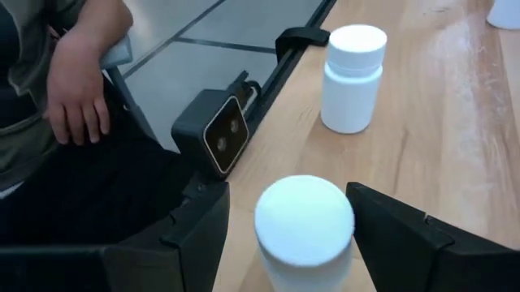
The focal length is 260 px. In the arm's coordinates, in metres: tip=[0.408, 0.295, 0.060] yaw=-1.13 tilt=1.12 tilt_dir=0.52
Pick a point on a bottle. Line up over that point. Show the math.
Bottle: pixel (305, 223)
Spot straight below the gripper: (285, 191)
Error right in the picture ≈ 0.006 m
Error up in the picture ≈ -0.020 m
Picture right, in the arm's axes = (cos(yaw), sin(yaw)) = (cos(-1.13), sin(-1.13)) = (0.427, -0.904)
Picture up, in the arm's axes = (-sin(yaw), cos(yaw)) = (0.904, 0.427)
Move = error right × picture right + error up × picture up = 0.006 × (0.427, -0.904) + (-0.020) × (0.904, 0.427) = (-0.016, -0.014) m
Goal = tip + move = (0.408, 0.295) + (-0.016, -0.014) = (0.392, 0.281) m
Distance to move = √((-0.016)² + (-0.014)²) = 0.021 m
Already lined up (within 0.02 m)? 0.021 ≥ 0.02, so no
